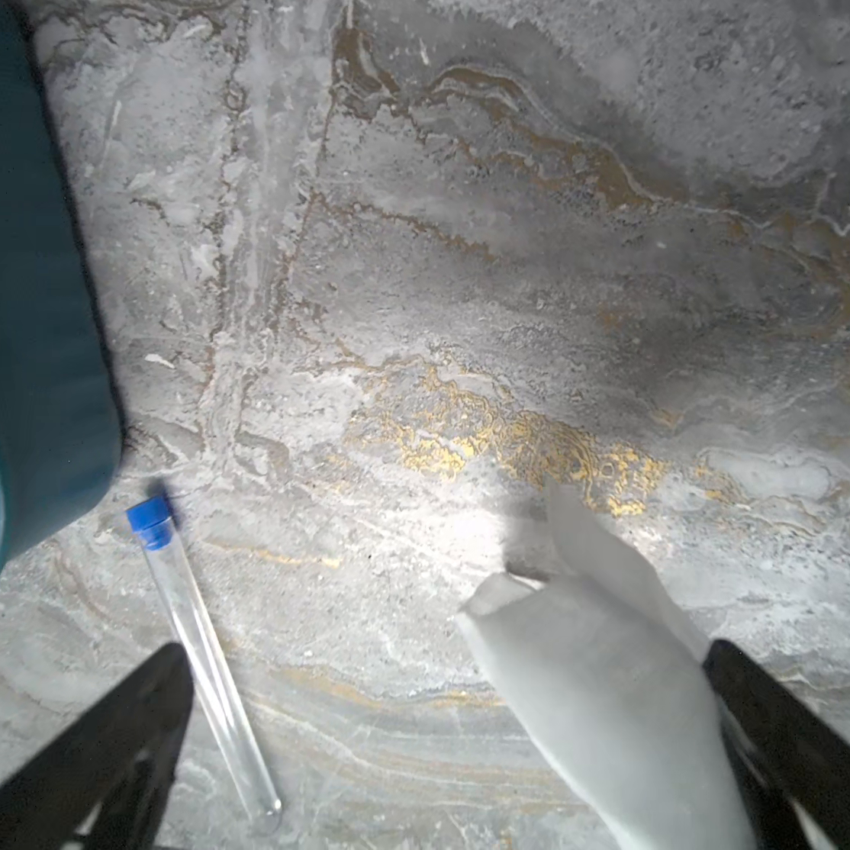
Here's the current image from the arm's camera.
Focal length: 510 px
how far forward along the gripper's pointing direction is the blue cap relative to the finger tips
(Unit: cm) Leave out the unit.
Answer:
11.3
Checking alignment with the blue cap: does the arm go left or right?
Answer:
left
